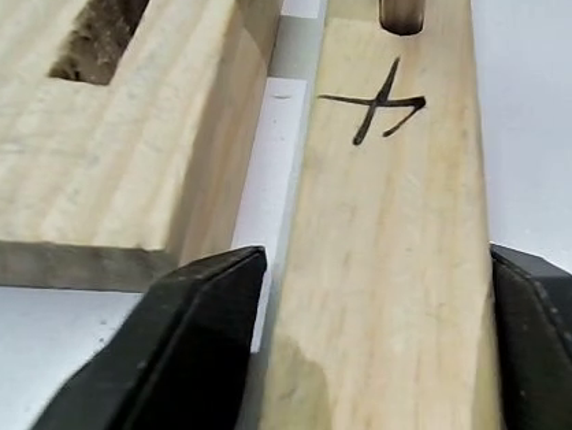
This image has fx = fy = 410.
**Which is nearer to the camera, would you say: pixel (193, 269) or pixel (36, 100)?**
That's pixel (193, 269).

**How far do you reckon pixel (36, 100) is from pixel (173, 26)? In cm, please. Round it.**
It's about 4 centimeters.

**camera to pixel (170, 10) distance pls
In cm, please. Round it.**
About 11 centimeters from the camera.

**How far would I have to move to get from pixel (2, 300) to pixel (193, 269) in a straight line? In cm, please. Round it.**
Straight line: 5 centimeters.

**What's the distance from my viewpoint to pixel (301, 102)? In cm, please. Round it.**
The depth is 13 centimeters.

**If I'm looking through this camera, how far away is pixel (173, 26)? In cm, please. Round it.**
The camera is 11 centimeters from pixel (173, 26).

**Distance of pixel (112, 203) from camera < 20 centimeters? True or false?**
True.

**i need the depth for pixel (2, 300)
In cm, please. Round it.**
11 centimeters or so.

